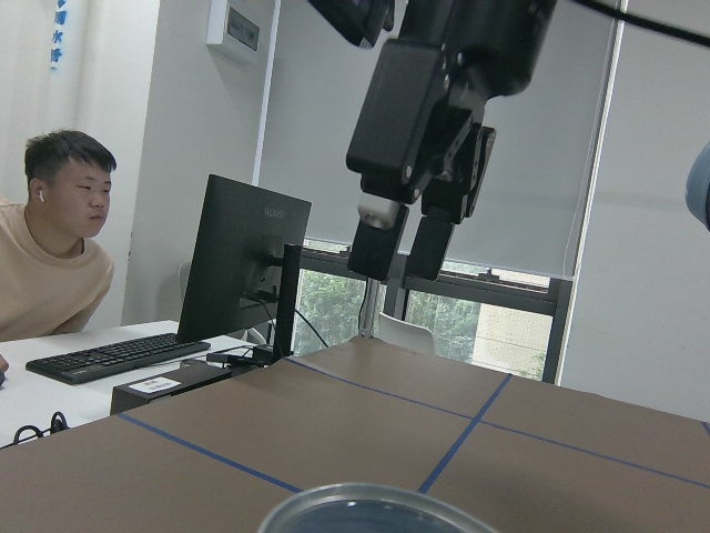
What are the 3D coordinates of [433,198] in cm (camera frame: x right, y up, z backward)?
(5.0, 4.5, -32.8)

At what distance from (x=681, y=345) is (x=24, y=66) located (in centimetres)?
303.6

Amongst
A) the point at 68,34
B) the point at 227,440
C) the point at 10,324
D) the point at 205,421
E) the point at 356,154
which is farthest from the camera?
the point at 68,34

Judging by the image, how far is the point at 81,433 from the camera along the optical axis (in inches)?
23.99

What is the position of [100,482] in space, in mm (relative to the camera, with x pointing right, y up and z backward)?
(-255, -214, -513)

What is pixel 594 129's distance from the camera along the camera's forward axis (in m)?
2.27

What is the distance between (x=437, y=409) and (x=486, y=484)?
0.839 feet

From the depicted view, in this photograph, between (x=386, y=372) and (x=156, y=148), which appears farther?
(x=156, y=148)

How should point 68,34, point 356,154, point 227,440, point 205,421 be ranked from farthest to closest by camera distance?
point 68,34
point 205,421
point 227,440
point 356,154

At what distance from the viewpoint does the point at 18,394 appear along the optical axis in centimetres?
92.7

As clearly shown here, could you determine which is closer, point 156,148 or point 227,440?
point 227,440

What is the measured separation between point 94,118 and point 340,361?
5.677ft

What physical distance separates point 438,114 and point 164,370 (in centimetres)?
110.9

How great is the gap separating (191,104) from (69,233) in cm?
122.7

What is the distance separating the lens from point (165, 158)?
7.380ft

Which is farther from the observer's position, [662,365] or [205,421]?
[662,365]

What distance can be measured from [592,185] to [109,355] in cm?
203.1

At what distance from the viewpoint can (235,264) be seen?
1.06 metres

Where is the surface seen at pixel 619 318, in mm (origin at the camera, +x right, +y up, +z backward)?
(1157, -216, -2251)

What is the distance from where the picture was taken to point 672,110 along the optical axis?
2.16 m

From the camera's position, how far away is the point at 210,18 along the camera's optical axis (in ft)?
7.69

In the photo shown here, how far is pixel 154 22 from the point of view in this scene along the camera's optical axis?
2072 mm

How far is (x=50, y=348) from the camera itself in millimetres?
1219
